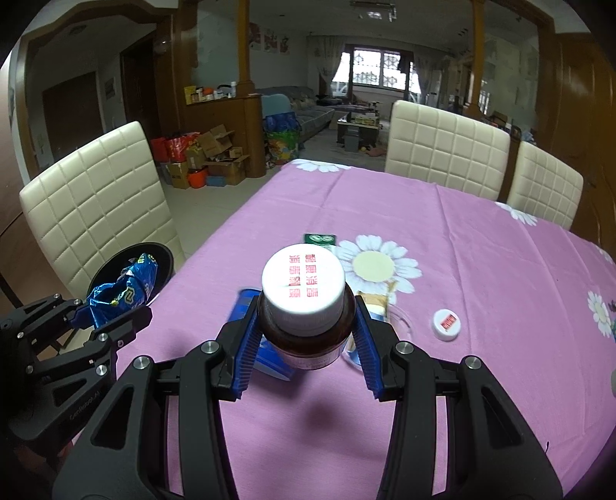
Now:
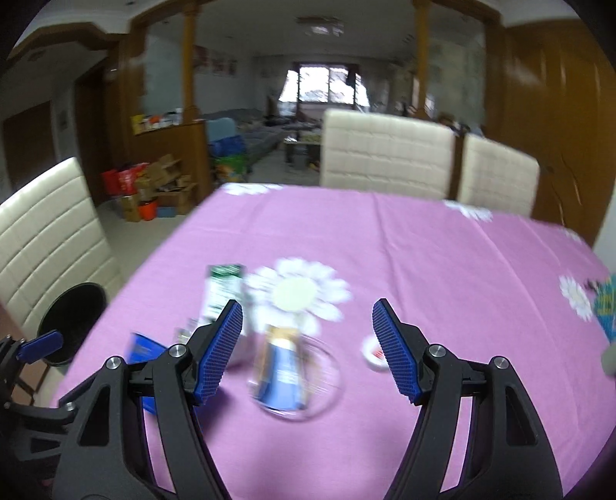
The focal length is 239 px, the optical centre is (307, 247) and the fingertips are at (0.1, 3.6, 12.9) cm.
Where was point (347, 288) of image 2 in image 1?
[417, 266]
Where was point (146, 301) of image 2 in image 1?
[225, 261]
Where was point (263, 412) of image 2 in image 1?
[348, 368]
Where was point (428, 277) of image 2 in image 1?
[482, 266]
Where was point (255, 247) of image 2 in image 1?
[334, 221]
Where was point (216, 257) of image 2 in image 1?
[296, 225]
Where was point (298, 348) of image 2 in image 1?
[385, 313]
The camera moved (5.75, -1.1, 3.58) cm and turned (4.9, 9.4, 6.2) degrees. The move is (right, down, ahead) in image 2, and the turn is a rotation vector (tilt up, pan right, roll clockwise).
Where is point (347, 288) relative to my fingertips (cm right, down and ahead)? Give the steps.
In image 1: (417, 266)
Lens distortion: too large to triangulate
Estimated depth ≈ 30.0 cm
Right of the camera ≈ 5.2 cm
Down from the camera ≈ 5.3 cm
Offset = (right, down, depth) - fingertips = (5.2, 5.3, 30.0) - (0.1, 3.6, 12.9) = (5.1, 1.7, 17.1) cm
Between the fingers? no
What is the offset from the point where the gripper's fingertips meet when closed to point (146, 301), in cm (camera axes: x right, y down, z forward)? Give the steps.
In image 1: (225, 261)
Lens distortion: too large to triangulate
Estimated depth ≈ 26.2 cm
Right of the camera ≈ -21.9 cm
Down from the camera ≈ 7.4 cm
Offset = (right, down, depth) - fingertips = (-21.9, 7.4, 26.2) - (0.1, 3.6, 12.9) = (-22.0, 3.8, 13.3) cm
Between the fingers? no
